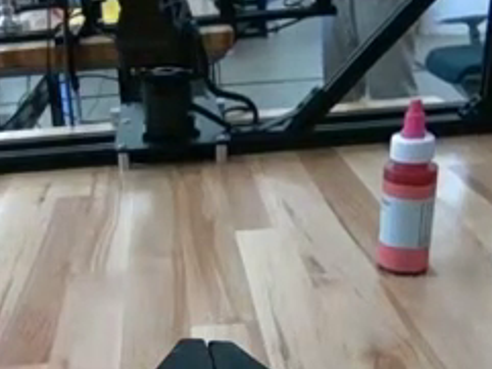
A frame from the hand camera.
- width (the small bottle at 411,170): 3.2 centimetres
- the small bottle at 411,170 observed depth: 43.2 centimetres
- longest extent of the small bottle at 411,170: 11.8 centimetres
